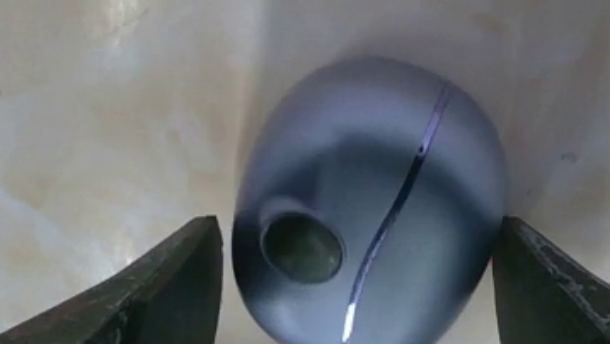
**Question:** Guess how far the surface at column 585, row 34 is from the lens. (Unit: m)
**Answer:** 0.125

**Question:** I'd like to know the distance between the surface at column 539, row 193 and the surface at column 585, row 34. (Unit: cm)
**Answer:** 3.4

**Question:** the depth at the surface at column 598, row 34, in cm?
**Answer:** 12.4

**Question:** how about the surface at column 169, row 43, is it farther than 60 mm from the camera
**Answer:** Yes

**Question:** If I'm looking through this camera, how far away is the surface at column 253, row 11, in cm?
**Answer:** 14.1

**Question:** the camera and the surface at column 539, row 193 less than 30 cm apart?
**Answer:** Yes

